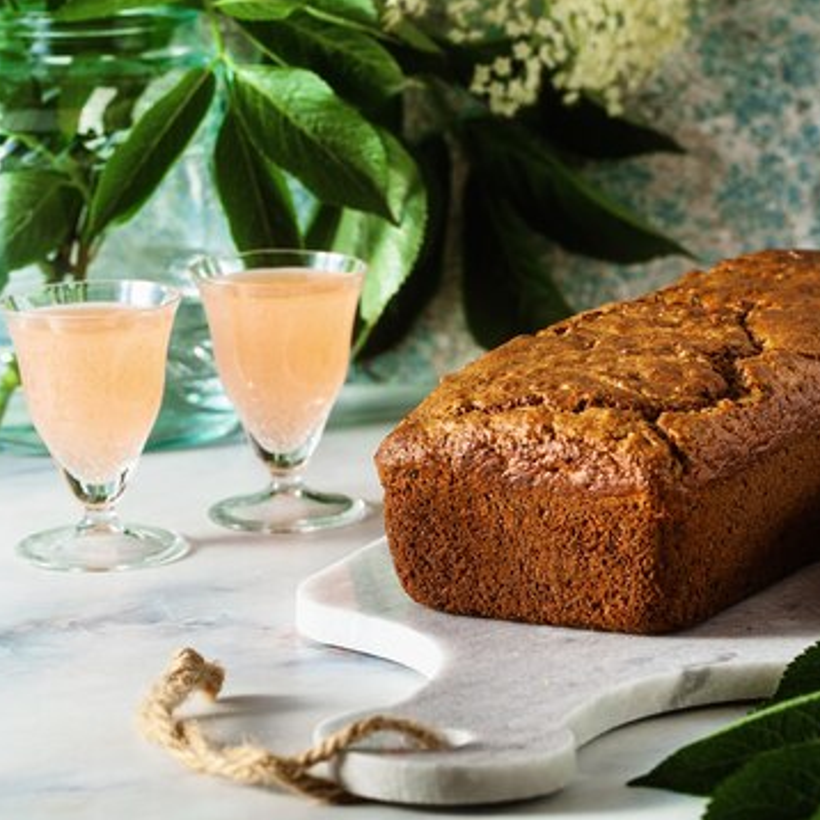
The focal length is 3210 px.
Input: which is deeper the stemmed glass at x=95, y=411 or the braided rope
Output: the stemmed glass
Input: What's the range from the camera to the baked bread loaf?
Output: 111.4 centimetres
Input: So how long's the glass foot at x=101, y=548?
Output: 6.7 centimetres
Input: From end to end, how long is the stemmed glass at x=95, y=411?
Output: 11.0 centimetres
